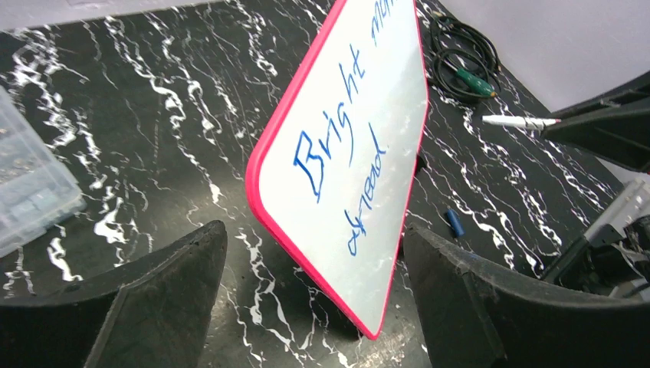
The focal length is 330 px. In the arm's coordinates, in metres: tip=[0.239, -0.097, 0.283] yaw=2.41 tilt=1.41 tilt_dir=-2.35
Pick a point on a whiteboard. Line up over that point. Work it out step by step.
Whiteboard: at (330, 169)
Going straight down, the gripper lands at: (251, 316)
Error right in the image ≈ 0.029 m
Error up in the image ≈ 0.074 m
Image right, in the arm's axes = (cos(yaw), sin(yaw)) = (cos(2.41), sin(2.41)) = (-0.744, 0.668)
Image up, in the arm's axes = (-sin(yaw), cos(yaw)) = (-0.668, -0.744)
Move = error right · image right + error up · image up = 0.029 · (-0.744, 0.668) + 0.074 · (-0.668, -0.744) = (-0.071, -0.036) m
New position = tip + move = (0.239, -0.097) + (-0.071, -0.036) = (0.168, -0.133) m
Distance to move = √((-0.071)² + (-0.036)²) = 0.080 m
Lined up already (within 0.02 m)? 0.080 ≥ 0.02, so no
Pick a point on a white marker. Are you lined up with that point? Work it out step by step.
White marker: at (526, 123)
Going straight down, the gripper lands at: (251, 316)
Error right in the image ≈ 0.214 m
Error up in the image ≈ 0.146 m
Image right, in the arm's axes = (cos(yaw), sin(yaw)) = (cos(2.41), sin(2.41)) = (-0.744, 0.668)
Image up, in the arm's axes = (-sin(yaw), cos(yaw)) = (-0.668, -0.744)
Move = error right · image right + error up · image up = 0.214 · (-0.744, 0.668) + 0.146 · (-0.668, -0.744) = (-0.257, 0.034) m
New position = tip + move = (0.239, -0.097) + (-0.257, 0.034) = (-0.018, -0.063) m
Distance to move = √((-0.257)² + 0.034²) = 0.259 m
Lined up (within 0.02 m)? 0.259 ≥ 0.02, so no
